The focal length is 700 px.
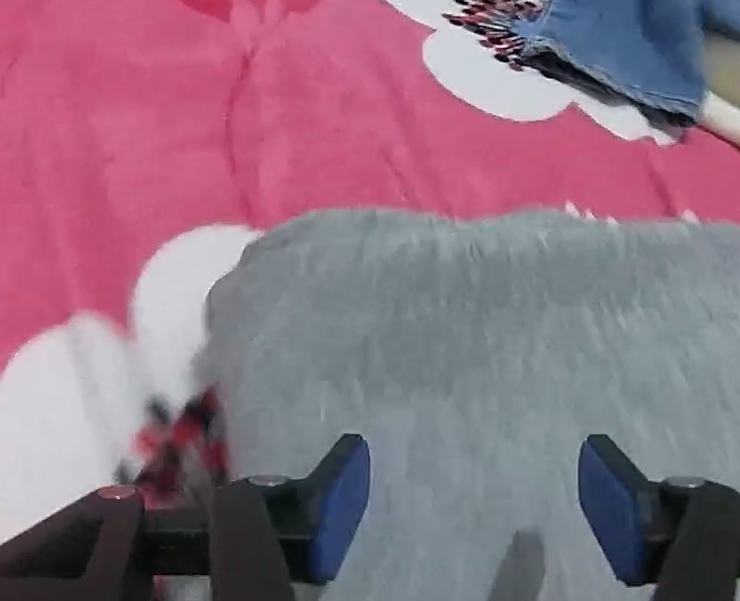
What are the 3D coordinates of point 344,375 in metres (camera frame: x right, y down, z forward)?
(-0.007, 0.021, 0.187)

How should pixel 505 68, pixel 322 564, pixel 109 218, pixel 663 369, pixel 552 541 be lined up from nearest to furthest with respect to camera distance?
pixel 322 564
pixel 552 541
pixel 663 369
pixel 109 218
pixel 505 68

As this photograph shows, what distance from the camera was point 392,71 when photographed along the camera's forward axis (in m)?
0.374

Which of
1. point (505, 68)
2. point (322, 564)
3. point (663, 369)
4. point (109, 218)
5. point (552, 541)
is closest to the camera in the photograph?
point (322, 564)

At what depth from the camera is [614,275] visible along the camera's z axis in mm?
218

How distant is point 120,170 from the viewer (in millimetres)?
278

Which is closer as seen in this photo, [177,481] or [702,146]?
[177,481]

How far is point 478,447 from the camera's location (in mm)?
187

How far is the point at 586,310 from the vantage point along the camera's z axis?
0.213 m

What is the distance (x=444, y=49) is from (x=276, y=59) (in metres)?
0.112

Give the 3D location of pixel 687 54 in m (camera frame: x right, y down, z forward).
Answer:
(0.216, -0.172, 0.416)

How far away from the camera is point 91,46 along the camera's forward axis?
1.074 ft

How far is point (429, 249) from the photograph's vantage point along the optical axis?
201 mm

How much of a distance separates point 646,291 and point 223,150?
0.627 feet

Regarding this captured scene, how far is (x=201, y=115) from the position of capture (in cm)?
31.2

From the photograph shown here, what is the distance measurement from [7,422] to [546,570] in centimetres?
17.1

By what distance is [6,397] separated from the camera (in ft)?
0.669

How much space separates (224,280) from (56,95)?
0.561ft

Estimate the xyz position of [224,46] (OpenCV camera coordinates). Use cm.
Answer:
(-8.3, -13.7, 35.3)

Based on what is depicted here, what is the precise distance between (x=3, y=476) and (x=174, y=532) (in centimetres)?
13.5

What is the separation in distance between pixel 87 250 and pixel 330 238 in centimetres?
11.0

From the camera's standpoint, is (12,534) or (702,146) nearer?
(12,534)

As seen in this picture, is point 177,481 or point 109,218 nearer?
point 177,481
